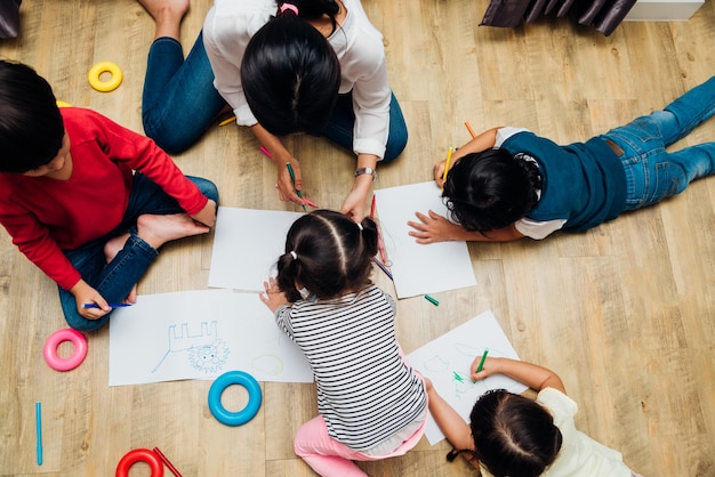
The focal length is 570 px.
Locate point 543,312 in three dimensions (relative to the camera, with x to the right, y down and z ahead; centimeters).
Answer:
(40, 16, 124)

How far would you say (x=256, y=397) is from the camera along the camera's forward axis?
44.7 inches

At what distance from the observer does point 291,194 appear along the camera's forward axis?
3.92 ft

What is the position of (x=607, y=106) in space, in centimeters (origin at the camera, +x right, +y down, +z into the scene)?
(60, -32, 137)

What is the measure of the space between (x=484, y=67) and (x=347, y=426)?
89 centimetres

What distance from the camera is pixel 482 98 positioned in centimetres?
135

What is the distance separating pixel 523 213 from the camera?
1104 mm

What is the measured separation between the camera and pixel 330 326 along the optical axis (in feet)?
3.12

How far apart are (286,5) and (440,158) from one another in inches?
22.7

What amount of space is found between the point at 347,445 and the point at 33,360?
0.66 meters

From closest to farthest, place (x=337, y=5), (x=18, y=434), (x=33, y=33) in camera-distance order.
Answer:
(x=337, y=5)
(x=18, y=434)
(x=33, y=33)

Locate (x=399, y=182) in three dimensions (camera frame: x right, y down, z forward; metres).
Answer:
(0.09, -0.13, 1.28)

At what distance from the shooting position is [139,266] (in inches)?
45.4

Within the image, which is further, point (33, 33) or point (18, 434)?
point (33, 33)

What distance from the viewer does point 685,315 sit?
1.26 meters

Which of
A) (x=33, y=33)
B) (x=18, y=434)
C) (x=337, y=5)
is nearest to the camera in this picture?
(x=337, y=5)

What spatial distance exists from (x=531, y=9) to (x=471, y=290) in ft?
2.23

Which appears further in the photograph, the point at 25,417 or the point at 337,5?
the point at 25,417

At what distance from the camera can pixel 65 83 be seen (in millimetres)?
1296

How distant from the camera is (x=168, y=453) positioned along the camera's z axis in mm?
1128

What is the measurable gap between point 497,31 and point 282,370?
3.11ft

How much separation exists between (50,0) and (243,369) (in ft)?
3.19
